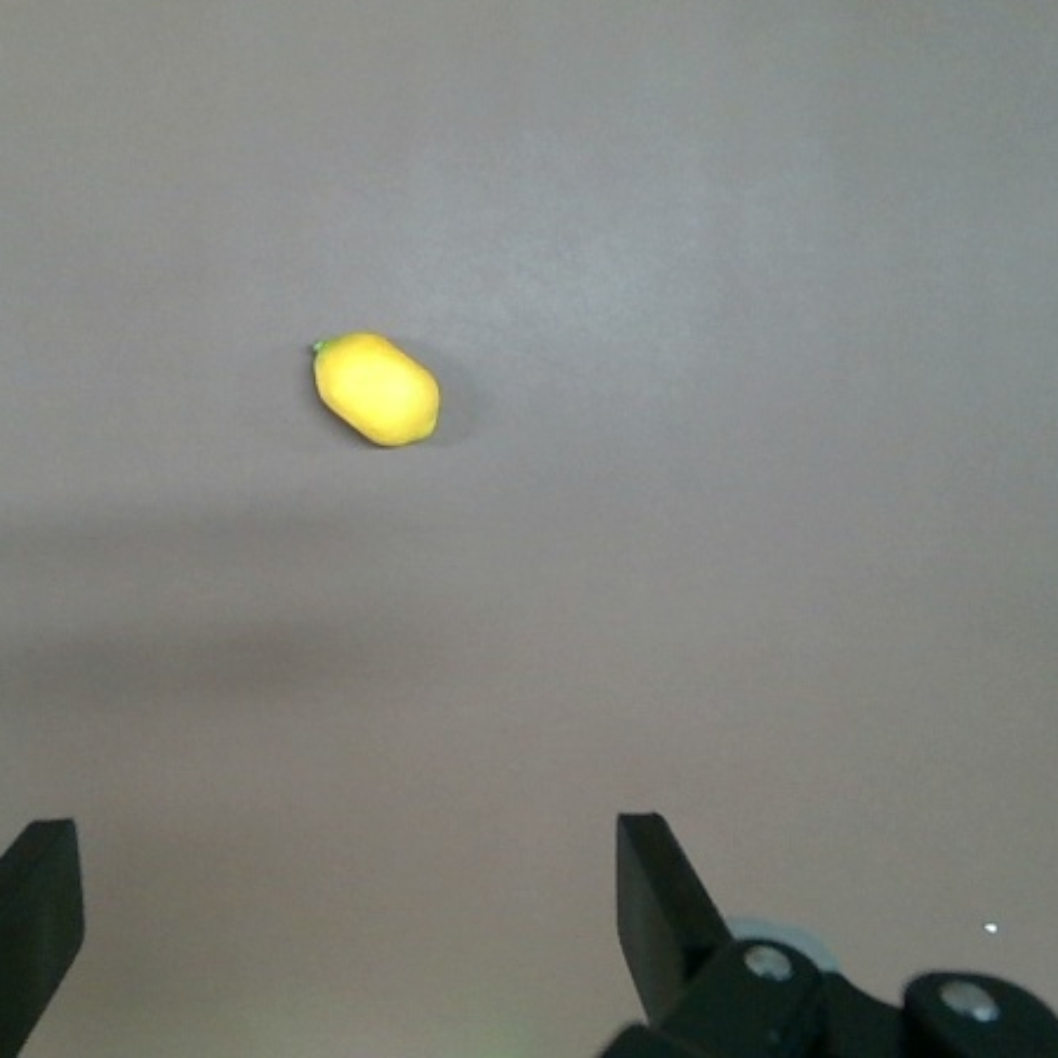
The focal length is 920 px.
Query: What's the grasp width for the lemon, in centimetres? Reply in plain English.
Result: roughly 5.7 cm
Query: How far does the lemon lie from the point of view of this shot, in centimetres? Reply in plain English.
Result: About 56.8 cm from the camera.
